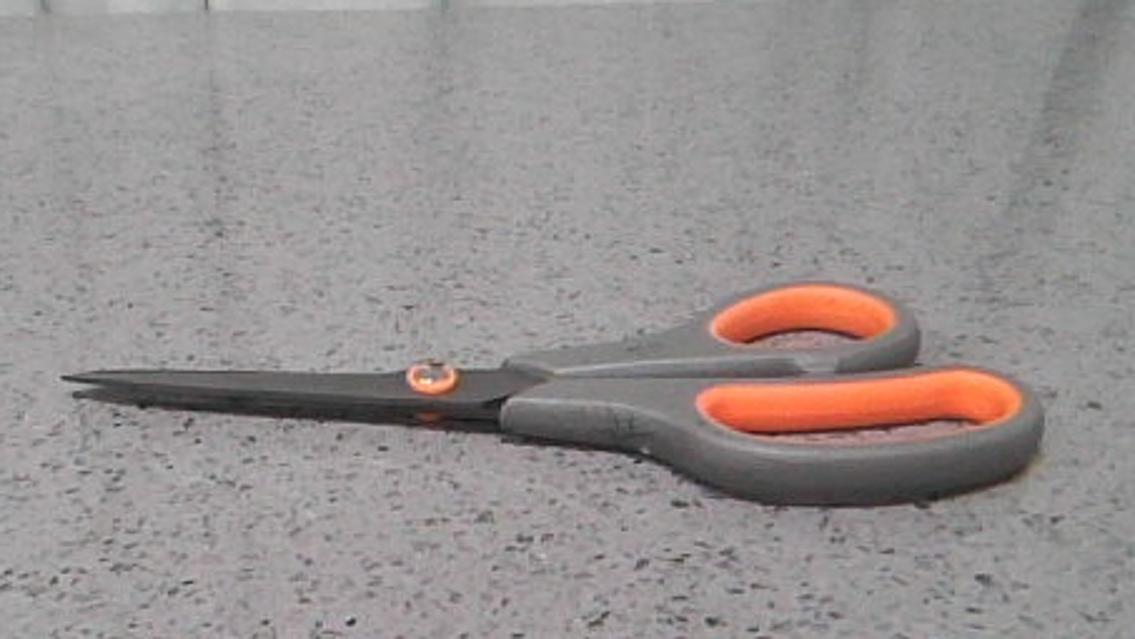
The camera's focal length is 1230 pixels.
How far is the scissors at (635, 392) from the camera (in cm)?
25.4
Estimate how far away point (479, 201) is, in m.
0.36
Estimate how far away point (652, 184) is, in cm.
37.1
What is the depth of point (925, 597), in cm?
21.0
